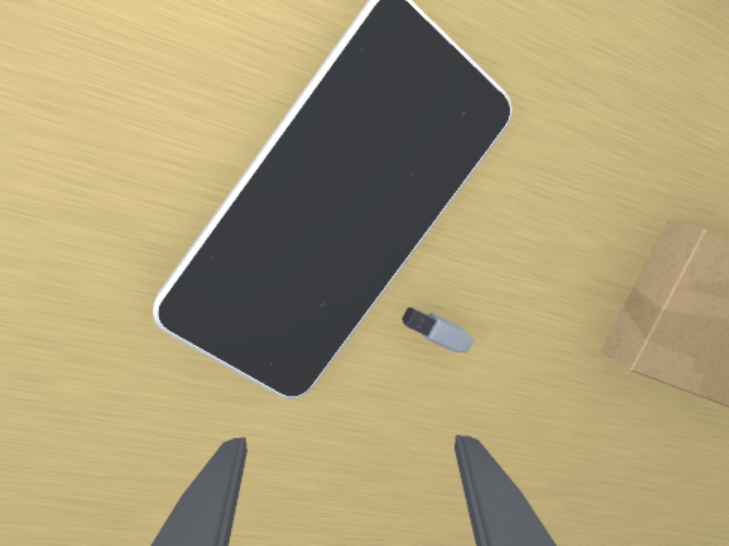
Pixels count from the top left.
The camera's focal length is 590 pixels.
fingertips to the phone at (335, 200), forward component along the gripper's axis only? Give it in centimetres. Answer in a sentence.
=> The gripper's remaining advance to be level with the phone at (335, 200) is 12.6 cm.
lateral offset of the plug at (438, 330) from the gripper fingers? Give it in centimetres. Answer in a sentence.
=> For the fingers to line up with the plug at (438, 330), the hand should shift 4.0 cm right.
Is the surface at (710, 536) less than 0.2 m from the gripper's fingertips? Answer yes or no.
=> no
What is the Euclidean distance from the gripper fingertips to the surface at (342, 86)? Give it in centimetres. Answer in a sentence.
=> The gap between the jaw tips and the surface at (342, 86) is about 14.4 cm.
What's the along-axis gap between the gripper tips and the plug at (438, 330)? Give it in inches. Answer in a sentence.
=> Only counting the approach direction, the plug at (438, 330) is forward of the fingertip plane by 4.9 in.
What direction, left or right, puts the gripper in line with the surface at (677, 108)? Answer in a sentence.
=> For alignment with the surface at (677, 108), the direction of travel is right.
